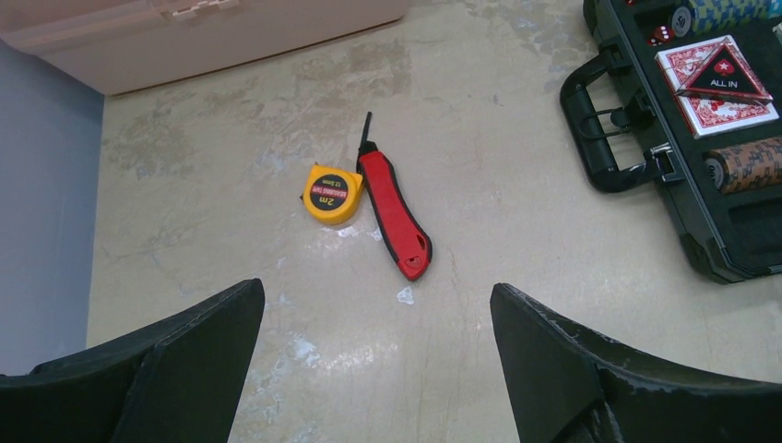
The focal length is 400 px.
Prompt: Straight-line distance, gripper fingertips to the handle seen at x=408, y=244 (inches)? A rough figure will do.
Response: About 9 inches

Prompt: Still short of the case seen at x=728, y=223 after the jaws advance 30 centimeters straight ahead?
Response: No

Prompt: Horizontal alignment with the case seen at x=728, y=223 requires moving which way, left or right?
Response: Right

